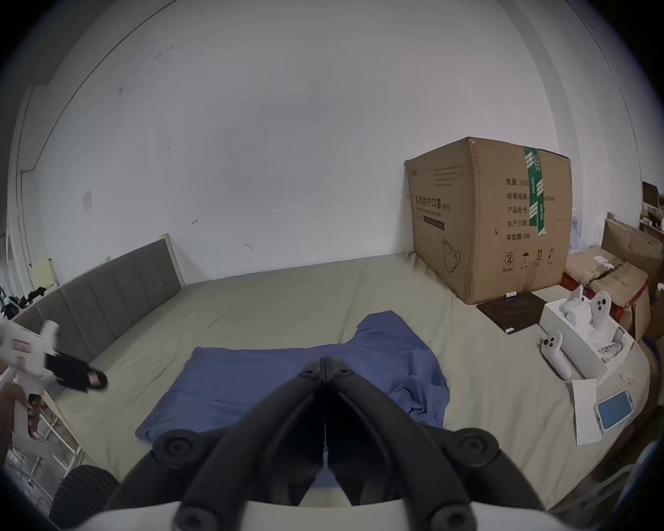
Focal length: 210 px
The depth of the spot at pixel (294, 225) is 113 cm.
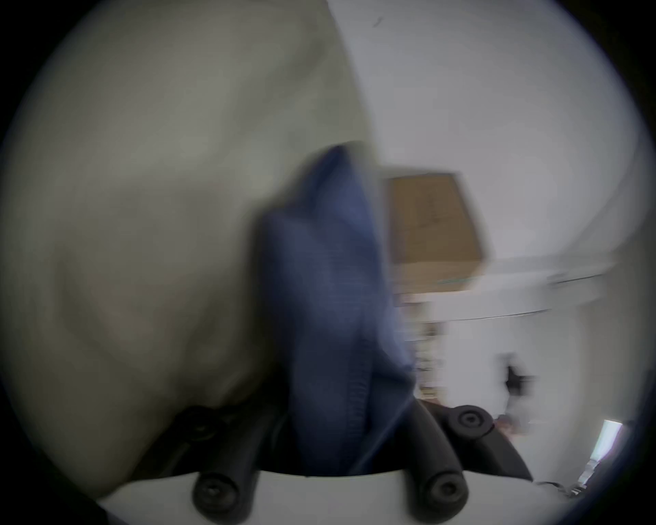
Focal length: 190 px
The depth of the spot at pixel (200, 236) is 6 cm.
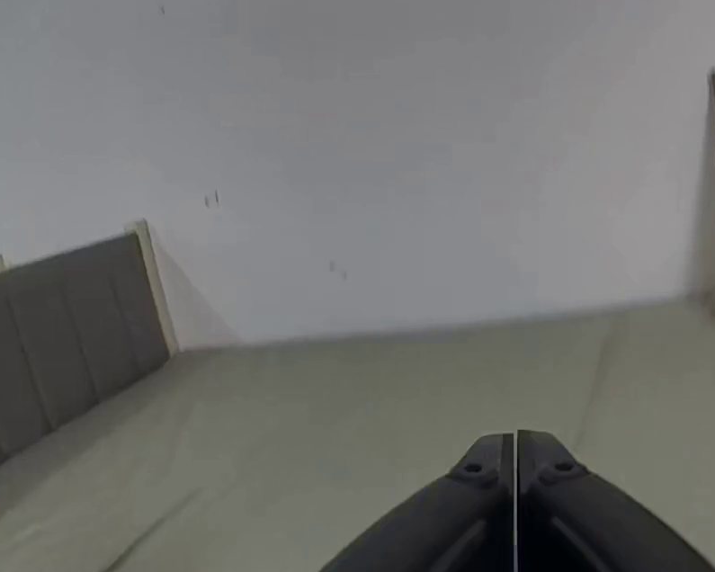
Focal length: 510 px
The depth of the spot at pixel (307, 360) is 119 cm.
